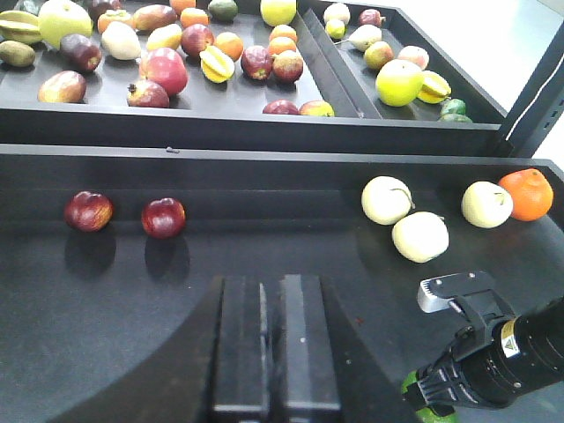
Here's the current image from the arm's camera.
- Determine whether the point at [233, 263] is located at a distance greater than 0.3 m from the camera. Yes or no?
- Yes
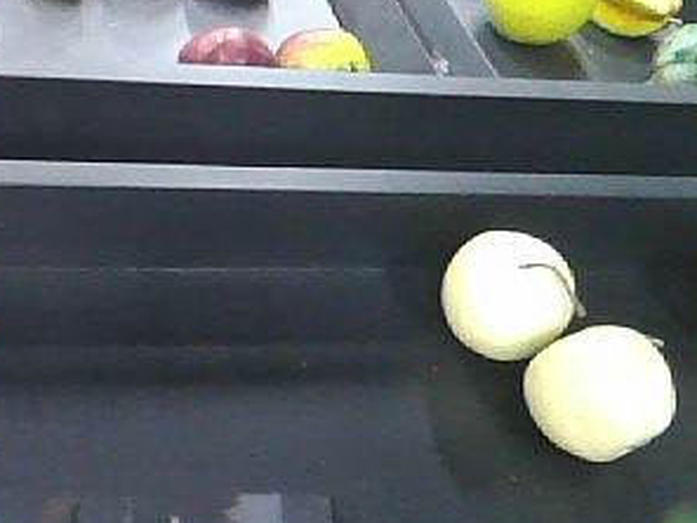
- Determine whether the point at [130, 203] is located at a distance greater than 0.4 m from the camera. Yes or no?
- Yes
